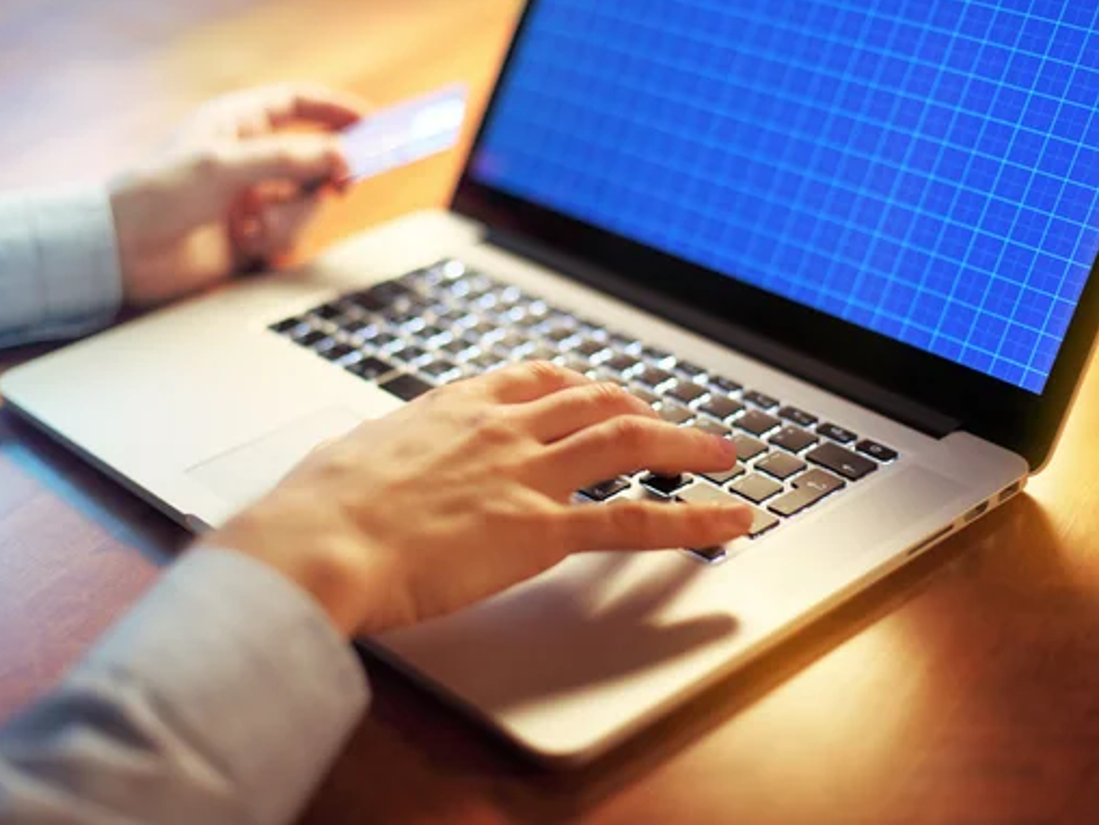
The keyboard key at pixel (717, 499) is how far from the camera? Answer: That's 71.6 centimetres.
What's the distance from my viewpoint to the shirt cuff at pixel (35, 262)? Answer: About 84.9 centimetres from the camera.
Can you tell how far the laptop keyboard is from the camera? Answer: It's 82.9 centimetres away.
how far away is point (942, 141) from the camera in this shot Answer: Roughly 77.2 centimetres.
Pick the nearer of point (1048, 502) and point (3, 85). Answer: Looks like point (1048, 502).
